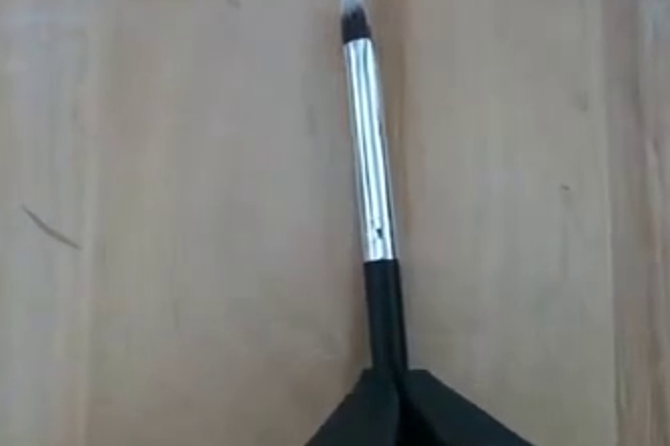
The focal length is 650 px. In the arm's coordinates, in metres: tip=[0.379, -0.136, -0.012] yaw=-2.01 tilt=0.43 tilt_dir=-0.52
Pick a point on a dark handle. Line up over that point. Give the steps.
Dark handle: at (382, 322)
Going straight down, the gripper lands at: (385, 396)
Offset right in the picture ≈ -0.001 m
Offset up in the picture ≈ 0.013 m
Picture right, in the arm's axes = (cos(yaw), sin(yaw)) = (cos(-2.01), sin(-2.01)) = (-0.425, -0.905)
Picture up, in the arm's axes = (-sin(yaw), cos(yaw)) = (0.905, -0.425)
Move = offset right × picture right + offset up × picture up = -0.001 × (-0.425, -0.905) + 0.013 × (0.905, -0.425) = (0.012, -0.005) m
Goal = tip + move = (0.379, -0.136) + (0.012, -0.005) = (0.391, -0.141) m
Length of the move = √(0.012² + (-0.005)²) = 0.013 m
Lined up to begin with (within 0.02 m)? 0.013 < 0.02, so yes
